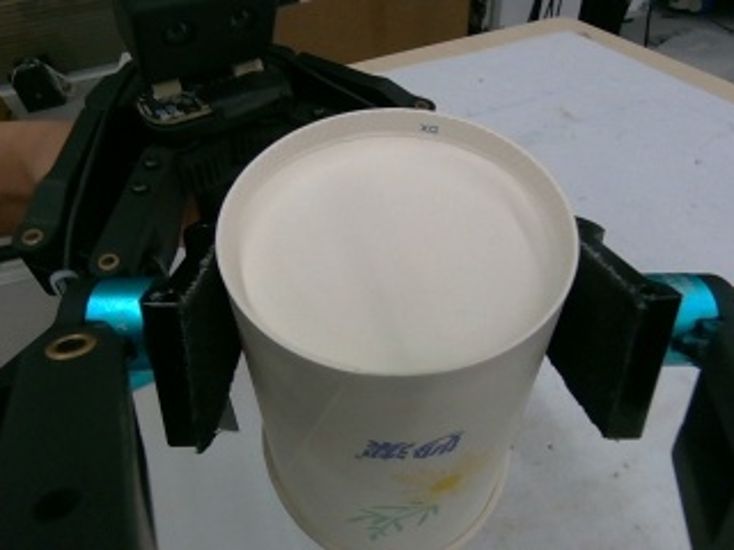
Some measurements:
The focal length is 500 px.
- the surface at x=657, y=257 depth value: 30 cm
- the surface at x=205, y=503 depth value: 21 cm
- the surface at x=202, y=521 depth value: 21 cm
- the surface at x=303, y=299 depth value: 8 cm
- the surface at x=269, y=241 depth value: 9 cm
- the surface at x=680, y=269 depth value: 29 cm
